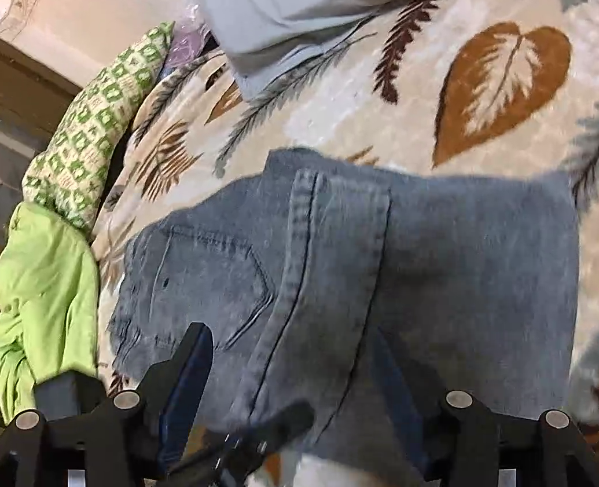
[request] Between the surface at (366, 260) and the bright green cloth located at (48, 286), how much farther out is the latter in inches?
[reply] About 10.5 in
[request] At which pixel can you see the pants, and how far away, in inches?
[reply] (426, 258), 8.1 in
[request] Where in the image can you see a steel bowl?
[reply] Steel bowl not found
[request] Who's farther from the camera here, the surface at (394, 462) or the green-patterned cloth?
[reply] The green-patterned cloth
